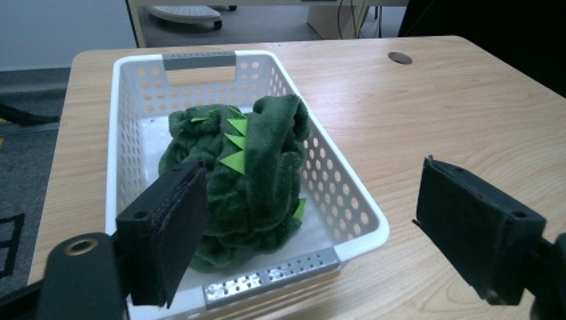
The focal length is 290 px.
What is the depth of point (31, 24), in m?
1.100
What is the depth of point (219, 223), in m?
0.183
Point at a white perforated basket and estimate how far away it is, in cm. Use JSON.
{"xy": [345, 228], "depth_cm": 24.2}
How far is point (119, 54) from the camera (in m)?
0.439
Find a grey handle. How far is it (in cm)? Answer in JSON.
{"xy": [179, 62], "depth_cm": 31.4}
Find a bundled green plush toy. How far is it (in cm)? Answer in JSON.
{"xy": [246, 146], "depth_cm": 19.1}
